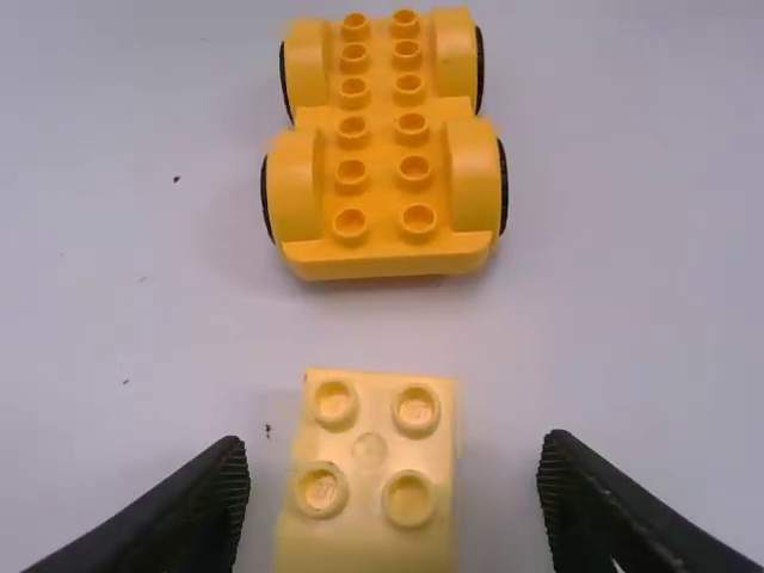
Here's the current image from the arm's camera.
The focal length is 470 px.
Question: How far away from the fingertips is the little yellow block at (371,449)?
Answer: 0.4 in, roughly.

